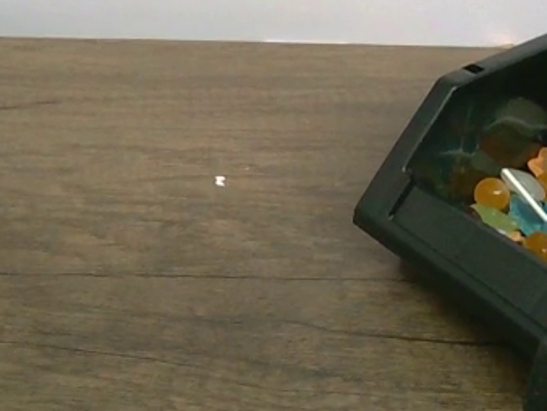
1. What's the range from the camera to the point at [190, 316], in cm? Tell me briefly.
25.6 centimetres.
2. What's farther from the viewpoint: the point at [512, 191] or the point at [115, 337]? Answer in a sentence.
The point at [512, 191] is further away.
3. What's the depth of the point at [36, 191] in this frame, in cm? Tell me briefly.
Somewhere near 31.2 centimetres.
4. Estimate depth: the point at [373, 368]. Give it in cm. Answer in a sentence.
It's 24.1 centimetres away.
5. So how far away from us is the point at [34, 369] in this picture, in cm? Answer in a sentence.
It's about 23.2 centimetres away.
